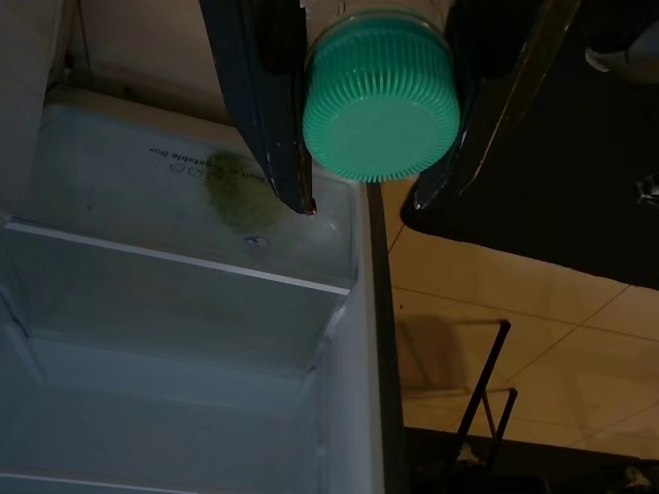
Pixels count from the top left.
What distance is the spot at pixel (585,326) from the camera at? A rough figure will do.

117 cm

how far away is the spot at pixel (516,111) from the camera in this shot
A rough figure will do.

7 cm

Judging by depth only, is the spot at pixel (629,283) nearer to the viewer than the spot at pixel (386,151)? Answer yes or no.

No

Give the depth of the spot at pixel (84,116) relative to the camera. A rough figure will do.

54 cm

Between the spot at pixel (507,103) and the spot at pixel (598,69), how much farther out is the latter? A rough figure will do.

57 cm

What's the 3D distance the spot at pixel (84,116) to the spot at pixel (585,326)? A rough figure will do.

130 cm

